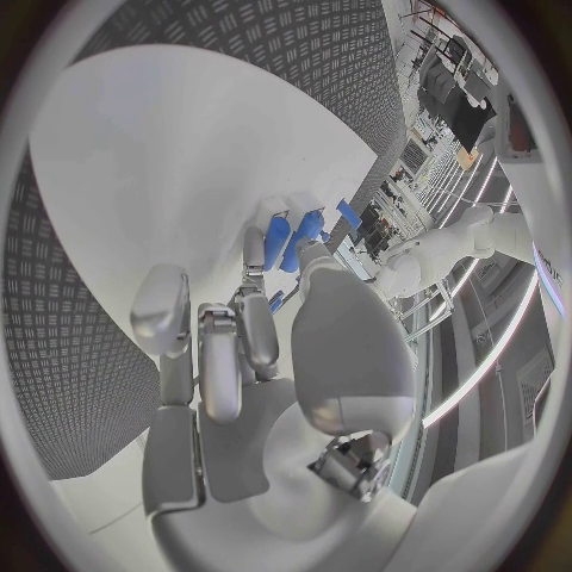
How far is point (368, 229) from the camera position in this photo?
163.6 cm

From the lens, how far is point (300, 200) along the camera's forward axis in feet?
0.438

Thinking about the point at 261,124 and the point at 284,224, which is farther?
the point at 284,224

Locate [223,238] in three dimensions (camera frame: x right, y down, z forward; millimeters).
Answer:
(-39, -26, 104)

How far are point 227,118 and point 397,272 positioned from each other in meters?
0.429

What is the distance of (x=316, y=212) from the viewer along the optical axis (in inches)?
5.64

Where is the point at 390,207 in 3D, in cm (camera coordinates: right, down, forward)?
(92.9, -52.4, 110.1)

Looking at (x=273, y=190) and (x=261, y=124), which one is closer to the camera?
(x=261, y=124)

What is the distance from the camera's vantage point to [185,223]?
0.073 metres

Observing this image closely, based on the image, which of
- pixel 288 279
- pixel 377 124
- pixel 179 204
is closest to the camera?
pixel 179 204

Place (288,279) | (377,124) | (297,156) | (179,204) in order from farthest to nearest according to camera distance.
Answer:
(288,279), (377,124), (297,156), (179,204)

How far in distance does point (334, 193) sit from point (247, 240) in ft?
0.485

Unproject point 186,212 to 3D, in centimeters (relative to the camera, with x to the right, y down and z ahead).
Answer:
(-4.7, -2.9, 7.0)

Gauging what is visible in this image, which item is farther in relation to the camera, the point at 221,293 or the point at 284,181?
the point at 221,293

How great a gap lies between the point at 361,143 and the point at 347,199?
0.112 meters

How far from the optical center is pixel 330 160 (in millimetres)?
135

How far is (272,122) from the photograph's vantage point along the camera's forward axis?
0.069 metres

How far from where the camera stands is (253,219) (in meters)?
0.116

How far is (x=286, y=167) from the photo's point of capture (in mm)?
102

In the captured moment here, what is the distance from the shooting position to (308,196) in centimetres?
14.7

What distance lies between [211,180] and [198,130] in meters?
0.023

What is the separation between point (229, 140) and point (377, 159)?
33.5 cm

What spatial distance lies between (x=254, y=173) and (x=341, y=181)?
15.5cm
